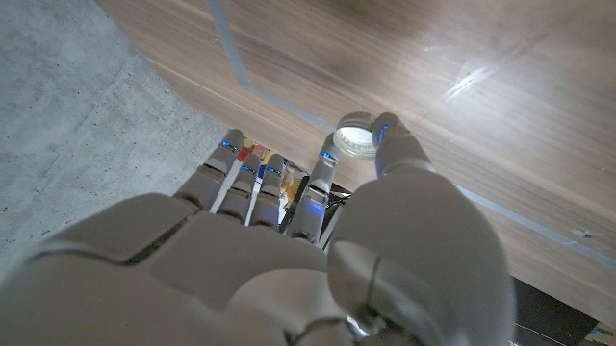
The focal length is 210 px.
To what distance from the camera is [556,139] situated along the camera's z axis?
0.145m

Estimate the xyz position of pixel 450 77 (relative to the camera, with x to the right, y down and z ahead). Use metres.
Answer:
(0.098, -0.062, 0.142)

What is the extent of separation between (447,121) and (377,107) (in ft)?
0.191

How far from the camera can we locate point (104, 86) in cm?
35.0

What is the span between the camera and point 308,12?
0.150 m

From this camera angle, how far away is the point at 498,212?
270mm

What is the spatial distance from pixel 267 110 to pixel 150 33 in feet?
0.582

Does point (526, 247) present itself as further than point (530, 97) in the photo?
Yes

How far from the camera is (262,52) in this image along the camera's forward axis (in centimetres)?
21.2

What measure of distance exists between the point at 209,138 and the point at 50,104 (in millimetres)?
408

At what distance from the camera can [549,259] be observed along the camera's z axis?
1.053ft

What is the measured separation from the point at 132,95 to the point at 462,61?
505mm

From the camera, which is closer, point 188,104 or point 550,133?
point 550,133

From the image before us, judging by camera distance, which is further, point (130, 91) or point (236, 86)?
point (130, 91)

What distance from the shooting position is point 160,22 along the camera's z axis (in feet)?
0.833

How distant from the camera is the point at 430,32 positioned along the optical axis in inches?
4.88

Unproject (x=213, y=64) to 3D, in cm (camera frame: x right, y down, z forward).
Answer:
(-12.0, -13.9, 28.3)
